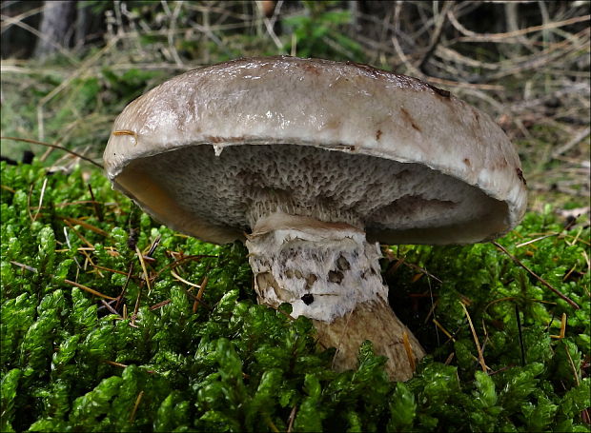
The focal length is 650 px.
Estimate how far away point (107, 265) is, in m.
0.179
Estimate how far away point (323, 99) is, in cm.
11.5
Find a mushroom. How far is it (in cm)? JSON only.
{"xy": [318, 182], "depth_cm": 14.1}
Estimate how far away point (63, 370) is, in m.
0.127
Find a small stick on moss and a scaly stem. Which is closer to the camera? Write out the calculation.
Small stick on moss: pixel (538, 277), depth: about 18.5 cm
Scaly stem: pixel (332, 286), depth: about 14.5 cm
Depths: 14.5 < 18.5
Closer to the camera: scaly stem
